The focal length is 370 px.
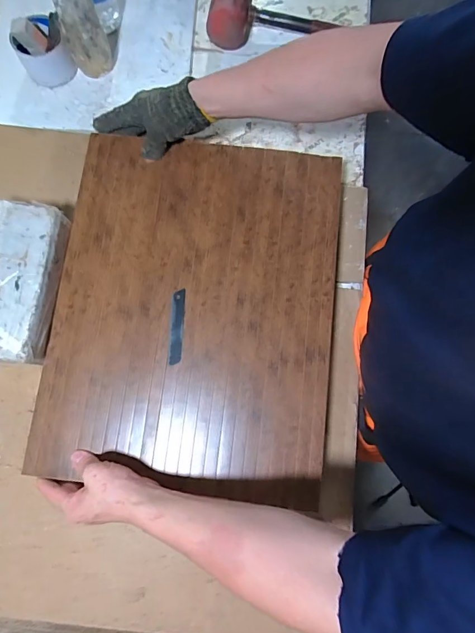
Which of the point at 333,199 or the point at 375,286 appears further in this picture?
the point at 333,199

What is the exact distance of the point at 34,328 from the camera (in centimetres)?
44.0

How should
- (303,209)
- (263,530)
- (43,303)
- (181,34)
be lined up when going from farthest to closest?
(181,34) → (303,209) → (43,303) → (263,530)

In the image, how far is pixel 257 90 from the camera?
43.0cm

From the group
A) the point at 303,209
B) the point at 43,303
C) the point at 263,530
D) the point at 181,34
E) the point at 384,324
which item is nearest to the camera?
the point at 263,530

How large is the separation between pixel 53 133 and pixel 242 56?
0.34 m

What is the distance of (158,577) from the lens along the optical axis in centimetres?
47.0

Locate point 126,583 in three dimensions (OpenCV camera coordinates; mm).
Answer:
(-142, 342, 469)

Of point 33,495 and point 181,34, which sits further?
point 181,34

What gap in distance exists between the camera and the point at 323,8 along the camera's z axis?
0.65 m

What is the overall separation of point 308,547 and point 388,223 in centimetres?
142.7

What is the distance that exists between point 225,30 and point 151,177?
308 mm

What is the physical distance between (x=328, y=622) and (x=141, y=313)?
14.33 inches

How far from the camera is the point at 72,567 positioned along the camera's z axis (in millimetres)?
469

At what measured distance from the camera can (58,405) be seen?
45.4cm

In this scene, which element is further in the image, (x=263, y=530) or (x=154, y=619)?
(x=154, y=619)

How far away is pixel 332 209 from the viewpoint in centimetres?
50.9

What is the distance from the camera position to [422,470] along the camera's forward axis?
1.000 ft

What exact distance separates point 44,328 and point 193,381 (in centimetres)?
19.5

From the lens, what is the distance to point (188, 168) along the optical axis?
0.51m

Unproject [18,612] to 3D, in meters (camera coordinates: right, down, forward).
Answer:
(-0.275, 0.371, 0.461)

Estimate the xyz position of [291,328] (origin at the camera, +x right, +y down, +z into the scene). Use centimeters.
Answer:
(7.0, 1.5, 46.9)

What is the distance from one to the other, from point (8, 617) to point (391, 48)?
0.76 m
